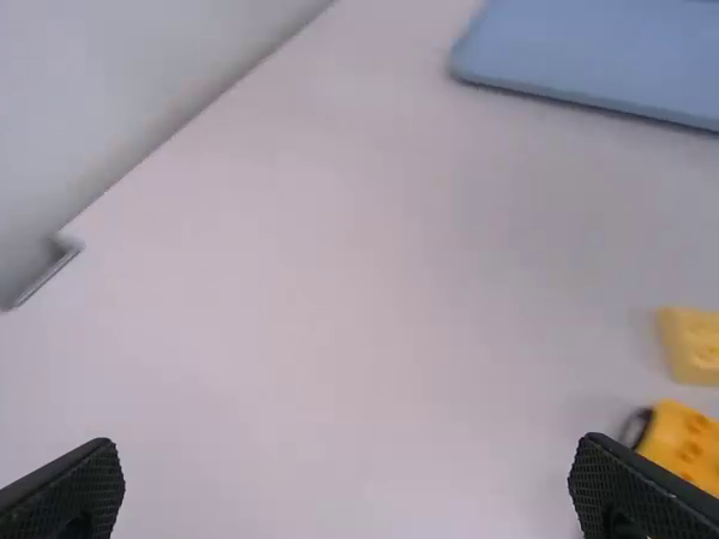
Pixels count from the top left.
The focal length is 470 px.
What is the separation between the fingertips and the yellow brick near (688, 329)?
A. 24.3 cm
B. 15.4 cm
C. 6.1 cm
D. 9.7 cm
A.
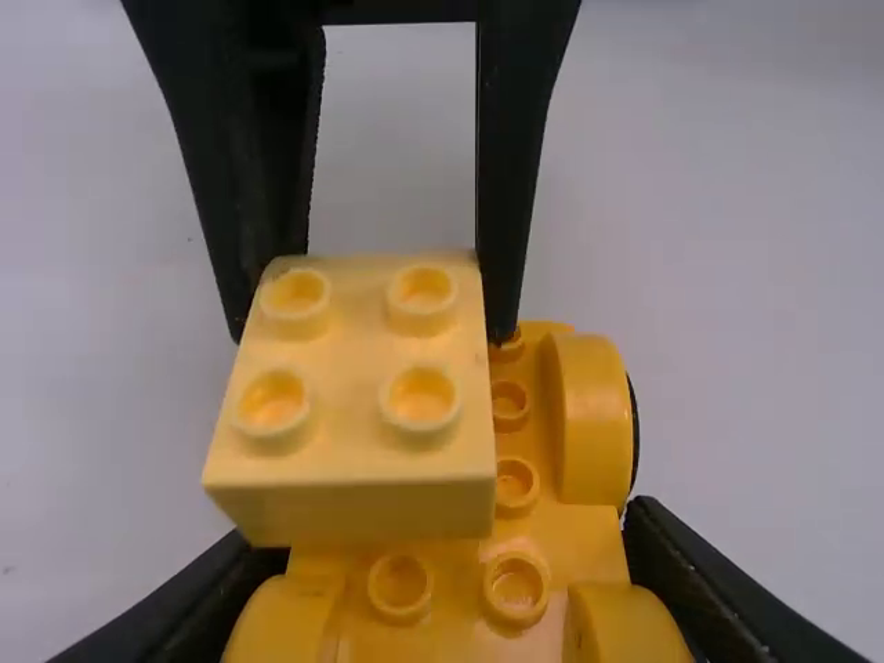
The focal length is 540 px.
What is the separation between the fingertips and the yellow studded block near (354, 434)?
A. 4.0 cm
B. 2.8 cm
A.
